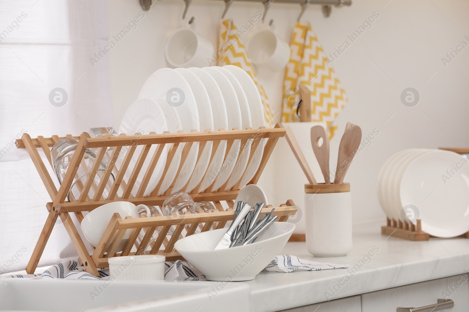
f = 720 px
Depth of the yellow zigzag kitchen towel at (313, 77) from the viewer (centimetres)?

185cm

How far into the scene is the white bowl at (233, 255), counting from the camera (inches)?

47in

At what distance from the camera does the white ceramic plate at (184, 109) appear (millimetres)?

1375mm

